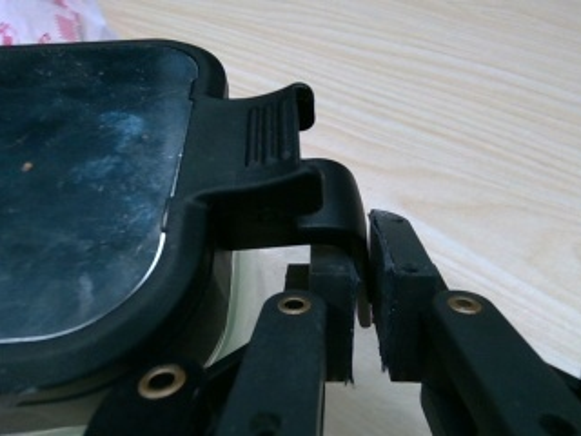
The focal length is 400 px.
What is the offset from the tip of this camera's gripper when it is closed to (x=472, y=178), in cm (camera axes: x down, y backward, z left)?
(-2.5, -7.2, -7.0)

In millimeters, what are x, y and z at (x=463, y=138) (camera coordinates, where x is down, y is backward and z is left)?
(-41, -199, -91)

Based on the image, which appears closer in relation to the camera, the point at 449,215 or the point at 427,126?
the point at 449,215

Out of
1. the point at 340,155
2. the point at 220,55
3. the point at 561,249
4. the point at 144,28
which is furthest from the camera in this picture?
the point at 144,28

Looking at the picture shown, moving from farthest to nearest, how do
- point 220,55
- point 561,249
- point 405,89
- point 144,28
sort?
point 144,28
point 220,55
point 405,89
point 561,249

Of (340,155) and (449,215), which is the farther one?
(340,155)

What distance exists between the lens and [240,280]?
16.3 centimetres

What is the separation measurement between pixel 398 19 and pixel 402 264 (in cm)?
25.3

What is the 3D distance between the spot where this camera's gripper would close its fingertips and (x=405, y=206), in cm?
7.6

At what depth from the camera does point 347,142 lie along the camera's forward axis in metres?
0.204

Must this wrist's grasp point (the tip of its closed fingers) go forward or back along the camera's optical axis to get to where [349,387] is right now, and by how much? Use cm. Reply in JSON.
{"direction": "forward", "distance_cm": 2.4}

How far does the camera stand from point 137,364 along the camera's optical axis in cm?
6.0

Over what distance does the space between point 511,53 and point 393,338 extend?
24.3 centimetres

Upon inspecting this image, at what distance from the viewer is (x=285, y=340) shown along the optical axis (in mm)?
61

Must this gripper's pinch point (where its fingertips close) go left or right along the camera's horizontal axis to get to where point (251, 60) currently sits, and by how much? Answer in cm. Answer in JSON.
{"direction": "left", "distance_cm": 4.2}

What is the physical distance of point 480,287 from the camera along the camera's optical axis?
15.2cm

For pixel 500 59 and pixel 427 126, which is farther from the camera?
pixel 500 59

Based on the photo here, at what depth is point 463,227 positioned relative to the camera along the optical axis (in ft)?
0.553

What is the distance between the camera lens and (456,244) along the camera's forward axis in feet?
0.538

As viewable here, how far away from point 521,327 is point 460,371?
107 millimetres

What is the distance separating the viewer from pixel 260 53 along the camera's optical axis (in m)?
0.255

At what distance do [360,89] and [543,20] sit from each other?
154mm

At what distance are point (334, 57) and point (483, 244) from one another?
152mm

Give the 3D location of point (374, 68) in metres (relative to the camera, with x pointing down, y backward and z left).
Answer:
(-0.092, -0.239, -0.052)

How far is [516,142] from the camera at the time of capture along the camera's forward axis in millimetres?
196

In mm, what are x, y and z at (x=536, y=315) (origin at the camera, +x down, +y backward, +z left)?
(37, -143, -94)

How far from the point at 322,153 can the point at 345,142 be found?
0.015 metres
